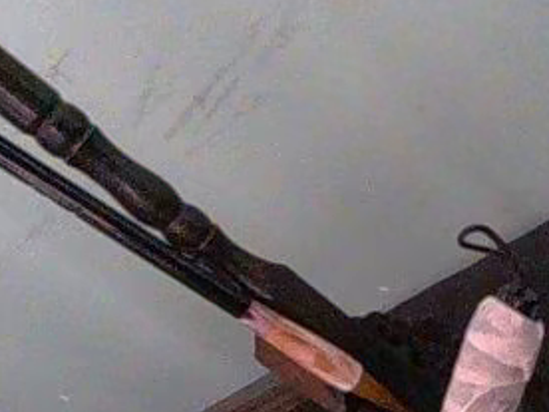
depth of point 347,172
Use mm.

Roughly 397 mm from the viewpoint.

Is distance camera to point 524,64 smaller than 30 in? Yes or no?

yes

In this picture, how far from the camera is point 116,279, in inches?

The depth is 20 in.

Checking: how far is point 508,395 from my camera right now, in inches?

It's roughly 6 in from the lens.

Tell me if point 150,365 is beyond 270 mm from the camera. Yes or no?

yes

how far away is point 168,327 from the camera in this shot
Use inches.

Estimated at 21 in.

